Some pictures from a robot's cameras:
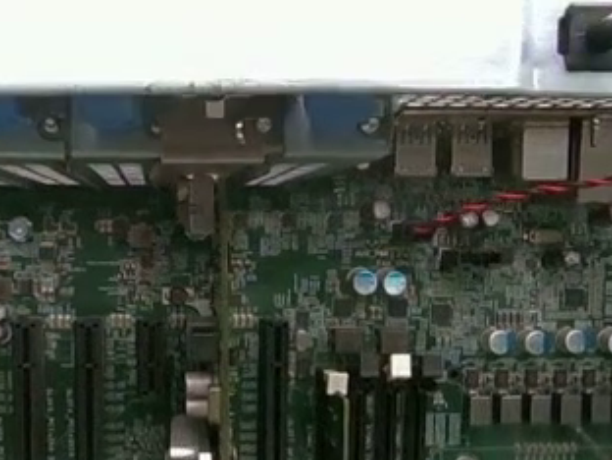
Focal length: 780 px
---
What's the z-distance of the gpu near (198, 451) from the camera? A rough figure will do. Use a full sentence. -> The gpu near (198, 451) sits 0.19 meters from the camera.
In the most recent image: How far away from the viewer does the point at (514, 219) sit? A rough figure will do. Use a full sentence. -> The scene depth at the point at (514, 219) is 0.27 meters.
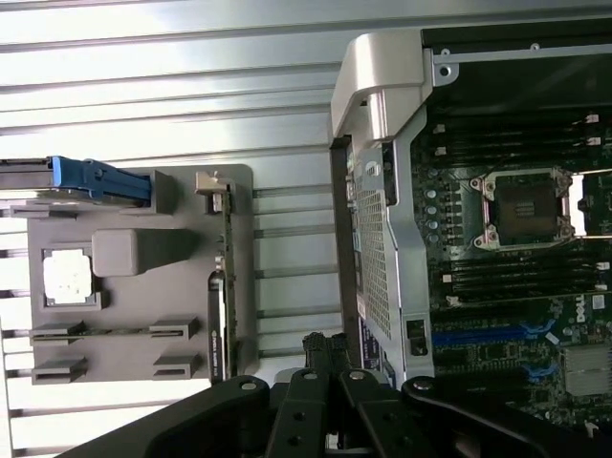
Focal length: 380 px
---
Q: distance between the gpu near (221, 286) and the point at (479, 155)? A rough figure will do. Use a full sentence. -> Going straight from the gpu near (221, 286) to the point at (479, 155) covers 0.26 meters.
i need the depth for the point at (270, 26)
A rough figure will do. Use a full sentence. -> Looking through the camera, the point at (270, 26) is about 0.37 meters away.
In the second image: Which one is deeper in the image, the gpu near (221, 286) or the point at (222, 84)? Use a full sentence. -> Out of the point at (222, 84) and the gpu near (221, 286), the one further from the camera is the point at (222, 84).
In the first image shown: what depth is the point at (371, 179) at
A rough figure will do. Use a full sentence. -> From where the picture was taken, the point at (371, 179) is about 0.26 meters away.
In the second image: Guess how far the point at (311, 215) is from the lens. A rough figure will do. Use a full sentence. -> The point at (311, 215) is at a depth of 0.37 meters.
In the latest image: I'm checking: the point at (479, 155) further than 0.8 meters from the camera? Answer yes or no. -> No
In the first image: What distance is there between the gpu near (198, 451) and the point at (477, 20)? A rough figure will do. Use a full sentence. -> The direct distance between the gpu near (198, 451) and the point at (477, 20) works out to 0.12 meters.
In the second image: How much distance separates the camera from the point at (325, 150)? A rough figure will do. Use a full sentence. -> Seen from the camera, the point at (325, 150) lies at a depth of 0.37 meters.
